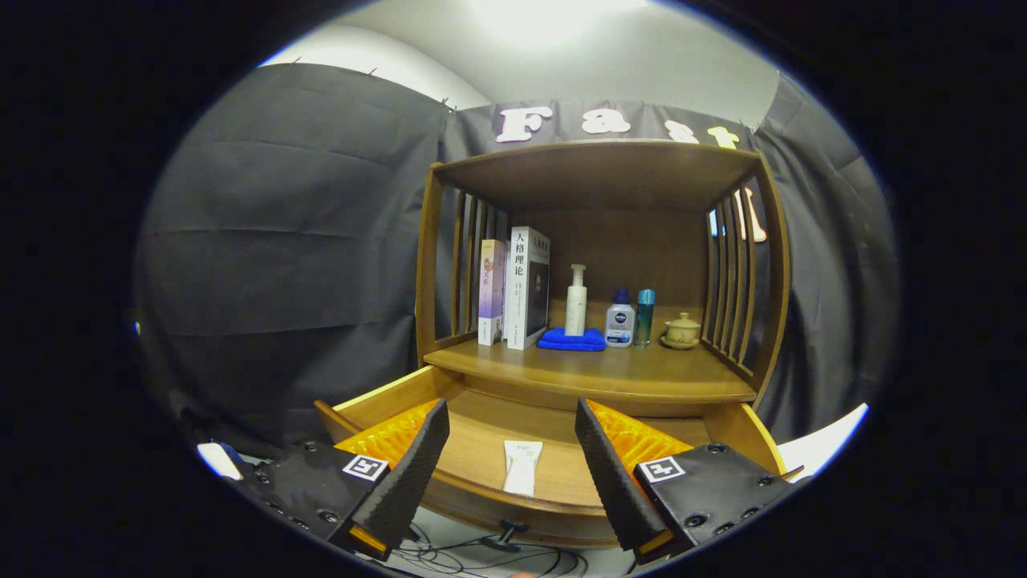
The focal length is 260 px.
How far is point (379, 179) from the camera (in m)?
0.87
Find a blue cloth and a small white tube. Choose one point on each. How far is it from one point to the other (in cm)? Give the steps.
Blue cloth: pixel (554, 339), depth ~ 51.8 cm
Small white tube: pixel (522, 450), depth ~ 31.8 cm
Offset across the image ~ 16.8 cm
Depth offset = 51.8 - 31.8 = 20.0 cm
Total distance = sqrt(offset across the image**2 + depth offset**2) = sqrt(16.8**2 + 20.0**2) = 26.1 cm
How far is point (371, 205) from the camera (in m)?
0.85
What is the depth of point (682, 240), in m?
0.56
